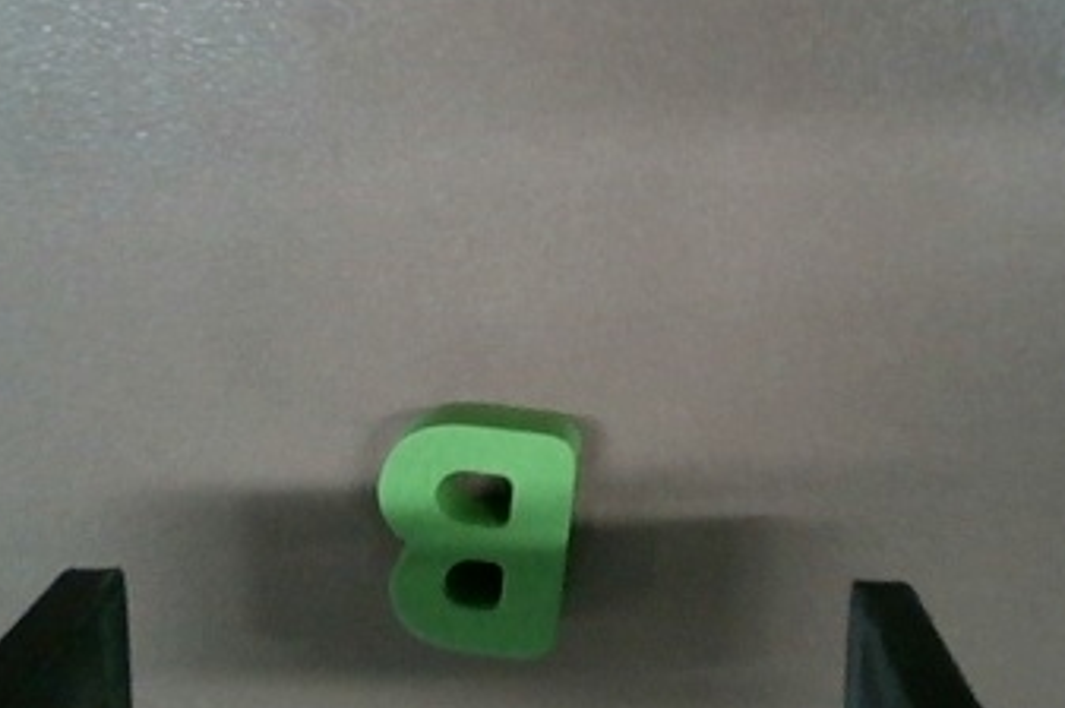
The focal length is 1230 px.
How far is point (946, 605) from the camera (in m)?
0.167
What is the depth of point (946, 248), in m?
0.160
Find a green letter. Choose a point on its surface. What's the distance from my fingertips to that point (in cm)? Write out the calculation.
Where the fingertips would meet: pixel (489, 637), depth ≈ 16.4 cm
Green letter: pixel (481, 478), depth ≈ 16.5 cm
Forward = object depth - fingertip depth = 16.5 - 16.4 = 0.1 cm
Right of the fingertips ≈ -0.1 cm
Down from the fingertips ≈ -2.1 cm
Straight-line distance = sqrt(forward^2 + right^2 + down^2) = sqrt(0.1^2 + (-0.1)^2 + (-2.1)^2) = 2.1 cm
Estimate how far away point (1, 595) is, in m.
0.172
